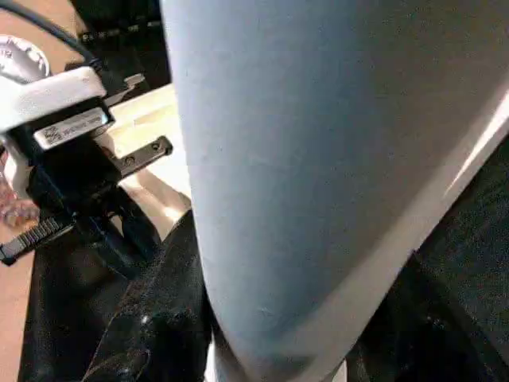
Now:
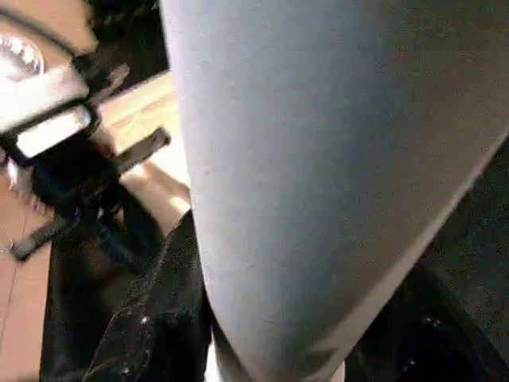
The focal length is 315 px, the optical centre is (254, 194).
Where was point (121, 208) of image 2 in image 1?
[116, 214]
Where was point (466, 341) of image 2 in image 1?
on the gripper
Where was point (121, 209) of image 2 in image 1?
[116, 215]
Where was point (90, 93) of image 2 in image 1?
[107, 94]
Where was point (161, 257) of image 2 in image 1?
on the gripper
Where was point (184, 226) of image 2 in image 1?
on the gripper
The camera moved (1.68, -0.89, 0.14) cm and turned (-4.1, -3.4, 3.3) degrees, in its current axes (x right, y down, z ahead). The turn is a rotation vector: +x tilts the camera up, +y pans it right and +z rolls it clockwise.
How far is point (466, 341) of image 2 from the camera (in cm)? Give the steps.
In image 1: it moves with the camera, so can't triangulate
Estimated depth: about 6.1 cm
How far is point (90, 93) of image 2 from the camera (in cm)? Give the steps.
In image 1: (107, 94)
Lens distortion: small
With the camera's turn undone = (107, 94) rotated by (4.1, 3.4, -3.3) degrees = (120, 80)
Parallax in x = 120 - 90 = 30 px
Pixels from centre = 120 - 254 = -134 px
Depth = (focal length * move right - pixels from centre * move ahead) / parallax = (315 * 1.68 - (-134) * 0.14) / 30 = (529.2 - (-18.76)) / 30 = 547.96 / 30 = 18.3 cm
